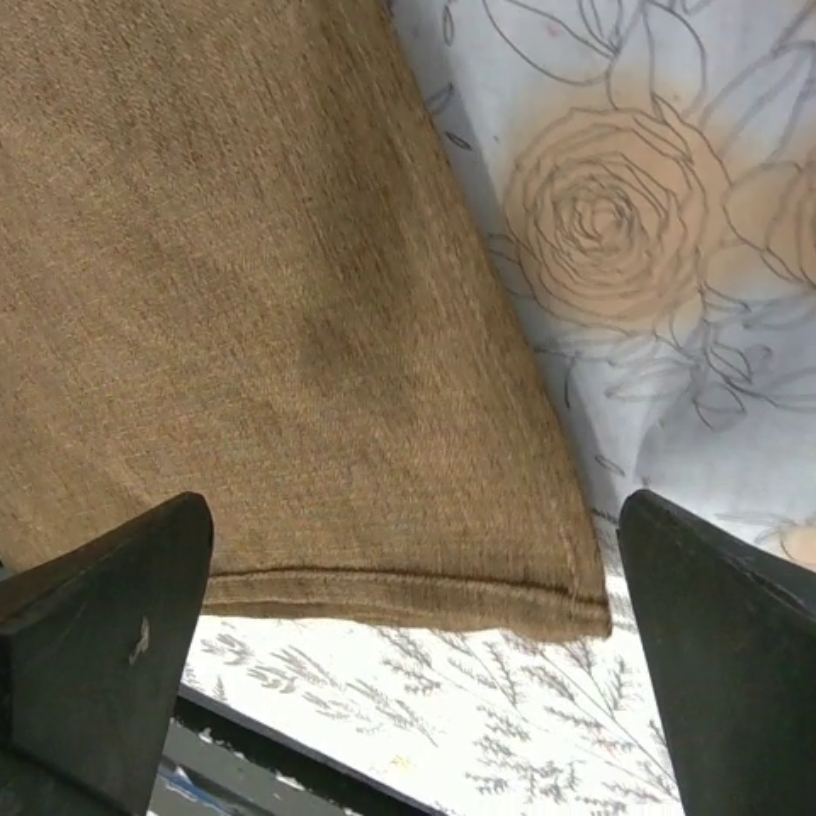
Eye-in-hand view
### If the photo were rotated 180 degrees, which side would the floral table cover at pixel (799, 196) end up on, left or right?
Left

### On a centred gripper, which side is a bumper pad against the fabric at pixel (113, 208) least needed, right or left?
Right

